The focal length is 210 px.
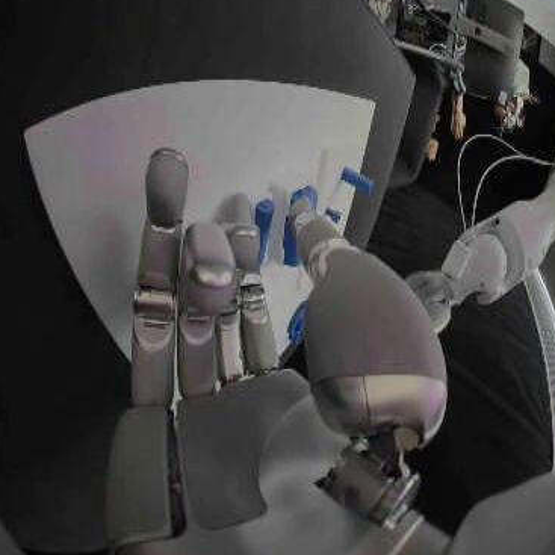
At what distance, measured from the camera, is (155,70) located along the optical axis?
0.203 feet

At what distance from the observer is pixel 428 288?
0.319m

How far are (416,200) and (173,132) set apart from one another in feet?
9.531

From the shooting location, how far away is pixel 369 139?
0.308 meters

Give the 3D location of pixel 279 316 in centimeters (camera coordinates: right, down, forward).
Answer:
(0.2, 4.8, 30.9)

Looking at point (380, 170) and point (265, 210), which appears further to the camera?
point (380, 170)

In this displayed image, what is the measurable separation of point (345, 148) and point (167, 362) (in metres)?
0.265

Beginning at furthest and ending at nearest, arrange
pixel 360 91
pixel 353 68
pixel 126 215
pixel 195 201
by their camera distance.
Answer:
pixel 360 91
pixel 353 68
pixel 195 201
pixel 126 215

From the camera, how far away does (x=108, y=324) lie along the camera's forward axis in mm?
96

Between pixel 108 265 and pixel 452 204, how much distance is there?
12.077 ft

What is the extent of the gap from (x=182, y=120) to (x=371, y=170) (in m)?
0.419

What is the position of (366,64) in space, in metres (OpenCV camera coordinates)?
(0.116, -0.217, 0.189)

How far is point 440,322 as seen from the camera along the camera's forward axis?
28.0 cm

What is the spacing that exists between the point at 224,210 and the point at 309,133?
0.099 metres

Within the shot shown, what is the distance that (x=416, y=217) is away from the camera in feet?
6.332

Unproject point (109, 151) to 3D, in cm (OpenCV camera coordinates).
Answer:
(-7.3, -4.2, 6.3)

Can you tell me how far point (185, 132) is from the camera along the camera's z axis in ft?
0.285

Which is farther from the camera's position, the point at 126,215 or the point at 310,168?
the point at 310,168

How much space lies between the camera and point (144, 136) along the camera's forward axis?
0.237 feet

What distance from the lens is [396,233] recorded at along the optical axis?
166.8cm

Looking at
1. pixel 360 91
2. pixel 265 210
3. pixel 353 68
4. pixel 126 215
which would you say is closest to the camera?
pixel 126 215
